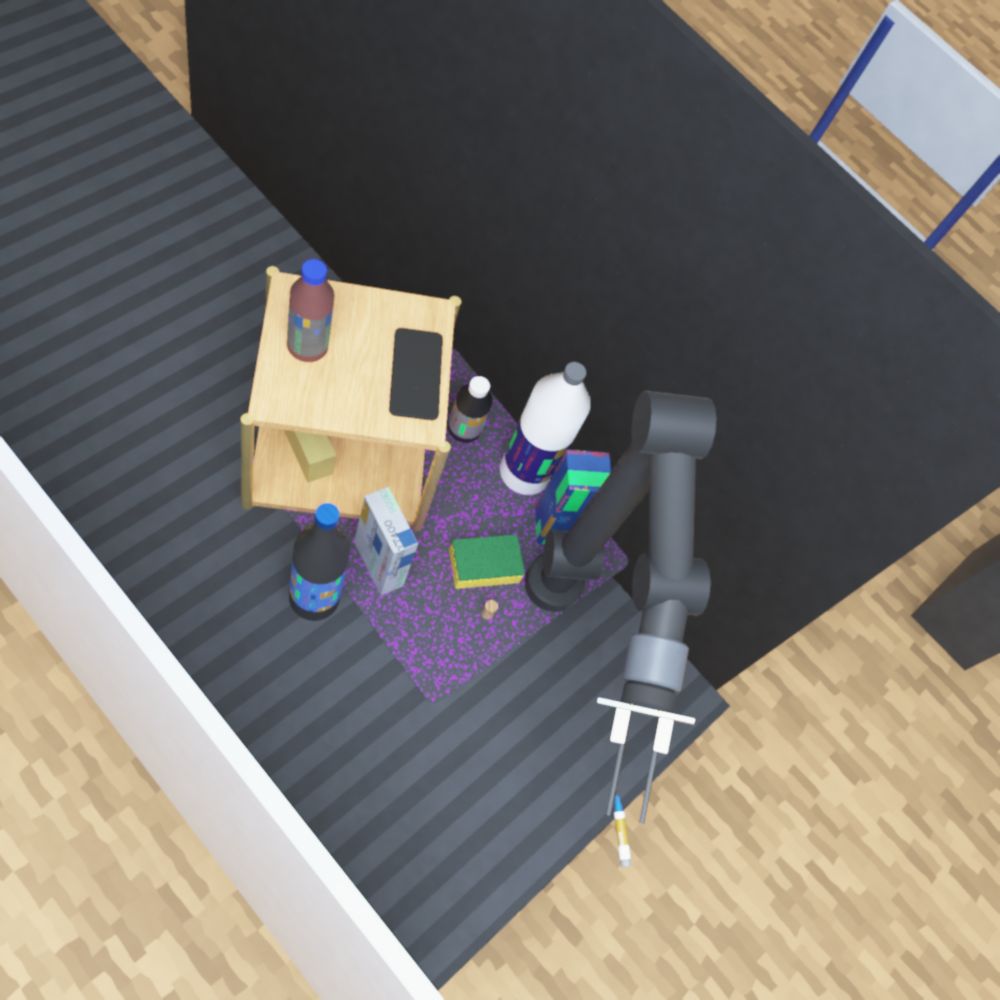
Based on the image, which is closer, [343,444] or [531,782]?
[531,782]

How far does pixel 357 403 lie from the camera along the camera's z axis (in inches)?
58.41

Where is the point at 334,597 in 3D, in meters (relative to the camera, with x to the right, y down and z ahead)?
(-0.238, 0.140, 1.560)

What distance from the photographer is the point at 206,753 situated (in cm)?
119.5

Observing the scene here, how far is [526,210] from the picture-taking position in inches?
77.79

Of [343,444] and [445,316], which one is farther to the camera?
[343,444]

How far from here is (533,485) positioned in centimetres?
175.4

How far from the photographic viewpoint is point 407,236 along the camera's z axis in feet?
7.684

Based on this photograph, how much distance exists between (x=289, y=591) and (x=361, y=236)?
1162 millimetres

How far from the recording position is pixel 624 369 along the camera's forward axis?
2.020m

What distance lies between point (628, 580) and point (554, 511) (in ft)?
2.770

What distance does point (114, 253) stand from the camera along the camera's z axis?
1.822 m

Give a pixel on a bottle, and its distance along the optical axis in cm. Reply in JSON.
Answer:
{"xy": [310, 313], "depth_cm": 139.3}

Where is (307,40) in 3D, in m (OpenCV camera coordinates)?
(-0.393, -0.938, 2.210)

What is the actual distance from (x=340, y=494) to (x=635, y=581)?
1.831 feet

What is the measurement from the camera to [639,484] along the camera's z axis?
1315 mm

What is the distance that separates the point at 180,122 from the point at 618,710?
4.478ft

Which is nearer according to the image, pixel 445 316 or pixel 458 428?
pixel 445 316

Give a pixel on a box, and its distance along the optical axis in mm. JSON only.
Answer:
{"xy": [385, 540], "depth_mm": 1521}
